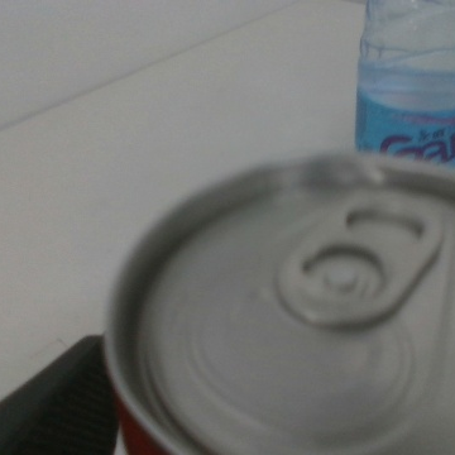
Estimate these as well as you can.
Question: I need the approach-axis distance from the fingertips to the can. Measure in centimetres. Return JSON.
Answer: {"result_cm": 11.5}

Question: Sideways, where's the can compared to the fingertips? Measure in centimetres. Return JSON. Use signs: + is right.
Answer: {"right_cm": 3.1}

